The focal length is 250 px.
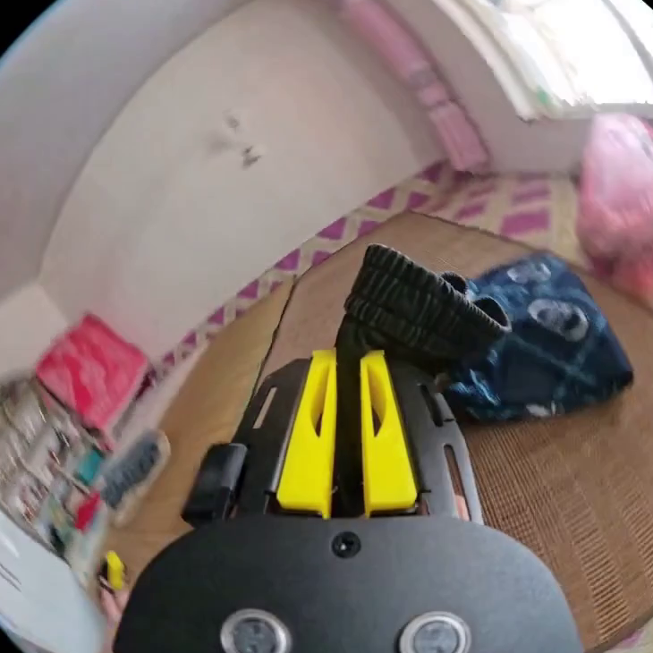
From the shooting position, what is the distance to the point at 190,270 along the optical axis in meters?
2.35

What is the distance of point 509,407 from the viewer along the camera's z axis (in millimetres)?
318

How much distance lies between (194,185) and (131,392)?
238.4 centimetres

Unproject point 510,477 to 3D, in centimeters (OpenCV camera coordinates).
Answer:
(25.2, 20.5, 25.3)

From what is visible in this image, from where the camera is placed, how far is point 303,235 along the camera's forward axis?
219.8 centimetres

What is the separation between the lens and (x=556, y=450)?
23.2 cm

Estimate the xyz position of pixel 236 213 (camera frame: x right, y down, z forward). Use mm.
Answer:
(-803, -1000, 2097)

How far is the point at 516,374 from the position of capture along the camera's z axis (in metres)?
0.33

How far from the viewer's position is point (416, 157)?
1871 mm

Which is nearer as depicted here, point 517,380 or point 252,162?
point 517,380

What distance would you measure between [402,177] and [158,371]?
356.4 centimetres

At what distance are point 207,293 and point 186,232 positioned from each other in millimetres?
646

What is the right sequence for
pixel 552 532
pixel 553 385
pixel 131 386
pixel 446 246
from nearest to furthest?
pixel 552 532, pixel 553 385, pixel 446 246, pixel 131 386

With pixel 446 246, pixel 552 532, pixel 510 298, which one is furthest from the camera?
pixel 446 246

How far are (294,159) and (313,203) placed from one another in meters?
0.41

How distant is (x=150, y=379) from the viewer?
298.7cm

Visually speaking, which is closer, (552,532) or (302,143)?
(552,532)

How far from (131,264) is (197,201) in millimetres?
1051

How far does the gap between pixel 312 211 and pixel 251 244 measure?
0.62 metres

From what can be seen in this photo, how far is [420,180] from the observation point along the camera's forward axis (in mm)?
1948

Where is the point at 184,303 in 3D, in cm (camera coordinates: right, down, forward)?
(-151.8, -26.6, 253.2)

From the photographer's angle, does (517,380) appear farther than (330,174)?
No

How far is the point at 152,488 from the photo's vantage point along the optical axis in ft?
2.72
